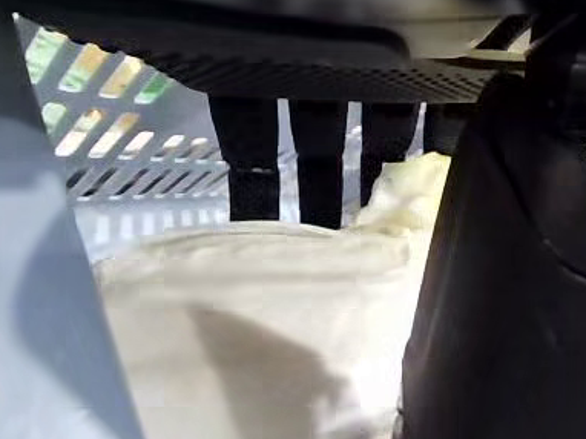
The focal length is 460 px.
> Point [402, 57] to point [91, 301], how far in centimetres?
5.7 centimetres
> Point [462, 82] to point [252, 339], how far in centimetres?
6.6 centimetres
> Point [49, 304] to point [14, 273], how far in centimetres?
0.6 centimetres
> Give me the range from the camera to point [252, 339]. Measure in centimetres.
9.8 centimetres
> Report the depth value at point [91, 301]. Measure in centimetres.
7.4 centimetres
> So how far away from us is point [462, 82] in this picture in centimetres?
8.0 centimetres
